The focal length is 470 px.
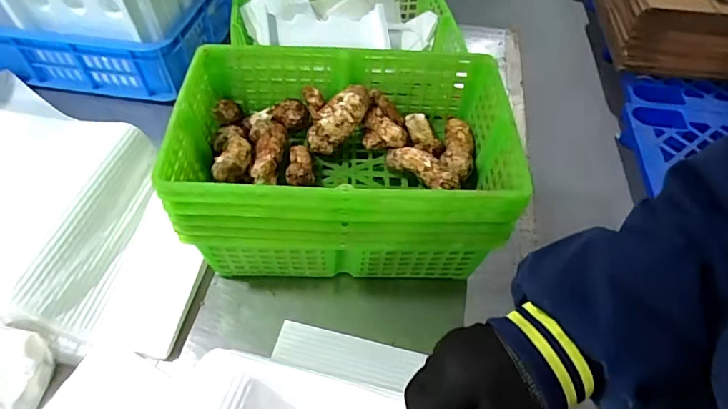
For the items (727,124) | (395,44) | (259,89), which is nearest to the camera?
(259,89)

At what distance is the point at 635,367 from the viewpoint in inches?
10.57

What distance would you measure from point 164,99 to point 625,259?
2.204 ft

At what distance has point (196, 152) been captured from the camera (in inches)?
19.23

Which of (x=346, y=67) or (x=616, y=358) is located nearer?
(x=616, y=358)

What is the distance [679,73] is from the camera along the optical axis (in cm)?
164.9

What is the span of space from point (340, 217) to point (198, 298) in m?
0.224

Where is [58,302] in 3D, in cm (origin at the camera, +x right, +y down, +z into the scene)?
(-31.9, 10.3, 48.8)

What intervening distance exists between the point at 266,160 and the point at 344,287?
179 millimetres

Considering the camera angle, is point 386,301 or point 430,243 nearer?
point 430,243

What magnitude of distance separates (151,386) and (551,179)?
1.594 m

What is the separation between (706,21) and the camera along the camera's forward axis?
151.0cm

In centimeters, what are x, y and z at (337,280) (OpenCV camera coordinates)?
(-3.2, 9.2, 56.6)

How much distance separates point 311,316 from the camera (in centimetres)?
53.6

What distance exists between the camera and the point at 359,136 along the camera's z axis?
571mm

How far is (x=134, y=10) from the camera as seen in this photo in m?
0.642

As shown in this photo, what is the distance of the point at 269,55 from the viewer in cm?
53.6

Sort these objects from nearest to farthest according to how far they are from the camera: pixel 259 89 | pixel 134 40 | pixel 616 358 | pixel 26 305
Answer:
pixel 616 358 → pixel 26 305 → pixel 259 89 → pixel 134 40

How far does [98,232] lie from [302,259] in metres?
0.242

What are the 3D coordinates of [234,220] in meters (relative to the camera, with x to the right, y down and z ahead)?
(-0.122, 0.015, 0.440)

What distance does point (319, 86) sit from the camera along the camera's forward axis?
574mm

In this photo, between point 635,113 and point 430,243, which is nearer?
point 430,243

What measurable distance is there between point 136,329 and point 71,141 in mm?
264
